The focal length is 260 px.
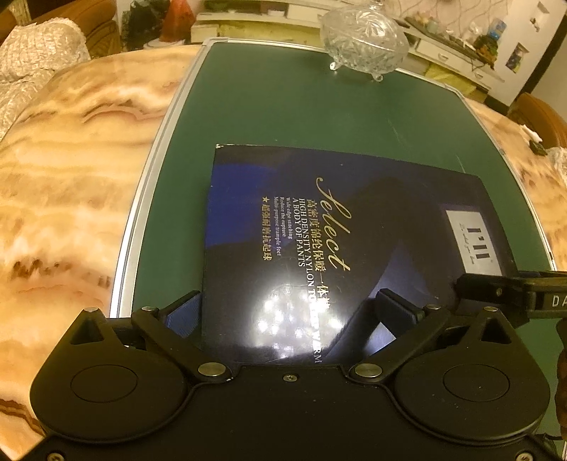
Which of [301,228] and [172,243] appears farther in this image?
[172,243]

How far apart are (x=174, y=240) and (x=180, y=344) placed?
0.448ft

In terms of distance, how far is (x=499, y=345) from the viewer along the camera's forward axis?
5.6cm

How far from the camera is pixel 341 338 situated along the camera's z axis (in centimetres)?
12.8

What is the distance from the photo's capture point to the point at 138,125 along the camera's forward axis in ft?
0.87

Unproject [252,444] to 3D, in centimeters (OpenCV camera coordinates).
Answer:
(-0.7, 4.2, 3.8)

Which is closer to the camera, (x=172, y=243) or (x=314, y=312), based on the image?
(x=314, y=312)

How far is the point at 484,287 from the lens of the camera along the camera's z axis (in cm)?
13.2

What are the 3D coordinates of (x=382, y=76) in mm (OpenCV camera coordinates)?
(163, -267, 392)

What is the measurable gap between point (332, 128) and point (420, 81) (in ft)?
1.12

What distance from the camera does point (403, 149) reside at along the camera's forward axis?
0.30m

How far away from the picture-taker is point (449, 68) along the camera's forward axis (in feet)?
4.74

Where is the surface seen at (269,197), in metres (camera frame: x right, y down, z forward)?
(-0.012, -0.018, 0.160)

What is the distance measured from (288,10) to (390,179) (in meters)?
1.59

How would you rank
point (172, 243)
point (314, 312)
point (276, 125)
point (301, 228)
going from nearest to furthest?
point (314, 312), point (301, 228), point (172, 243), point (276, 125)

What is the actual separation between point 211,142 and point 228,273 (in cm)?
16.5

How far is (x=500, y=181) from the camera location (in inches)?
12.86

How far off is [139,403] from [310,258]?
4.50 inches

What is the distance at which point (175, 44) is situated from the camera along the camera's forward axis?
1.22m

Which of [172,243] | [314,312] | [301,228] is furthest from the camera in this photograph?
[172,243]

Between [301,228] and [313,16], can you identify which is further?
[313,16]

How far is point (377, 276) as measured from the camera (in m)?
0.15

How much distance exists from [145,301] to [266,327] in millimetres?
100
